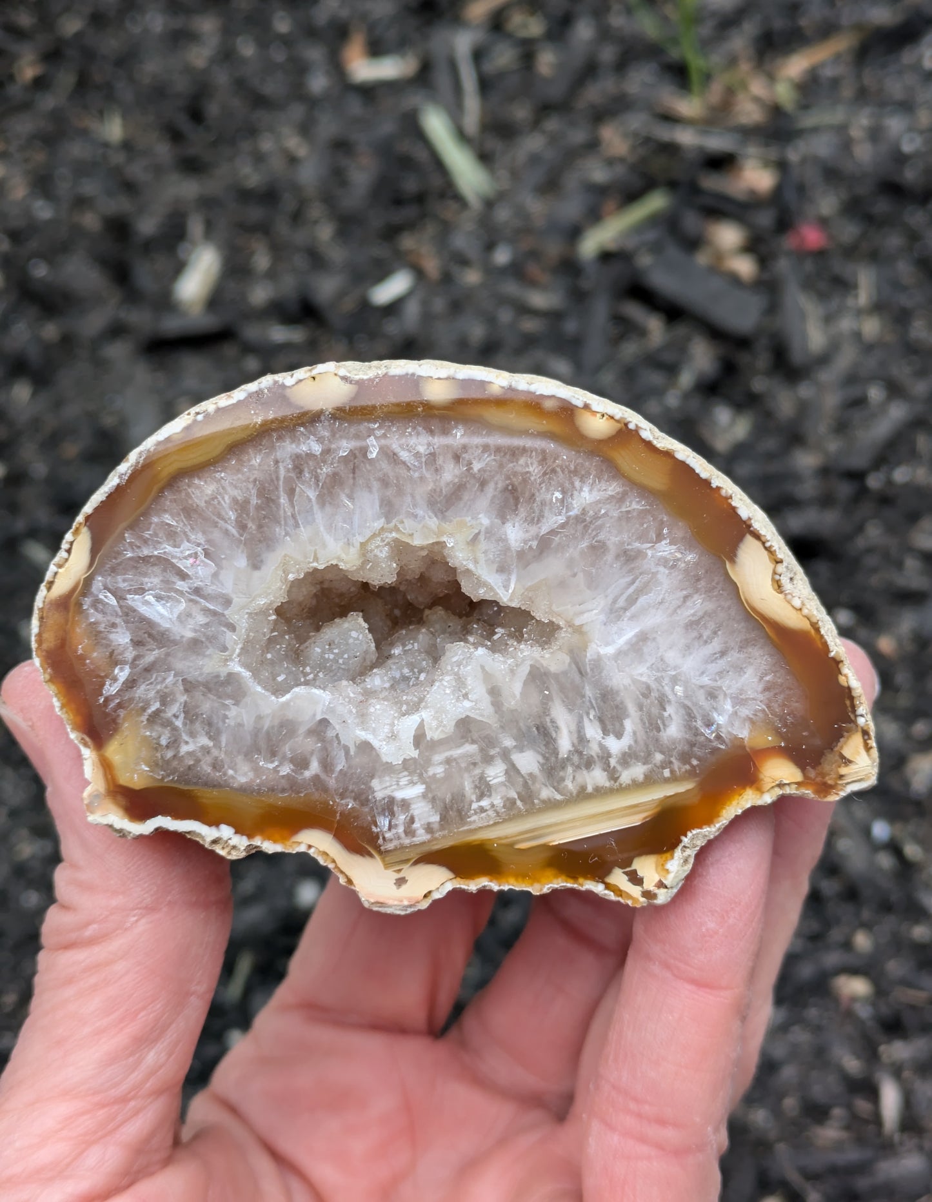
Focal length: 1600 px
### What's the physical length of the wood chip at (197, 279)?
2.4 centimetres

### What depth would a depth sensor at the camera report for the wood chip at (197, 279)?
51.1 centimetres

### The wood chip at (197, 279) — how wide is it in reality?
1.2 centimetres

